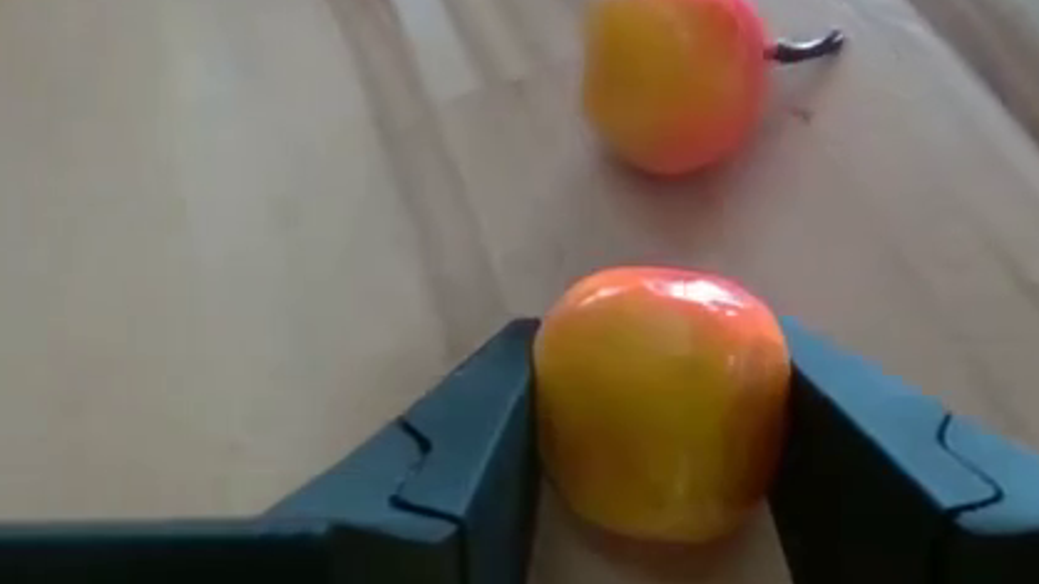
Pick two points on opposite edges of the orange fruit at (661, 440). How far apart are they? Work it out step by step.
Actual size ≈ 3.0 cm
Edge pixels: (661, 269), (661, 540)
Apparent size = 540 - 269 = 271 px
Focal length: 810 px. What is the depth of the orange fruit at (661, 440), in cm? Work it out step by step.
Distance = focal length × actual size / apparent size = 810 × 3.0 / 271 = 9.0 cm
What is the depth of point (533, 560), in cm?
10.0
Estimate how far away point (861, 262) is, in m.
0.119
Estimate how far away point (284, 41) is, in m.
0.153
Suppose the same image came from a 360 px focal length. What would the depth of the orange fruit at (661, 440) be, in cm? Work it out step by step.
Distance = focal length × actual size / apparent size = 360 × 3.0 / 271 = 4.0 cm
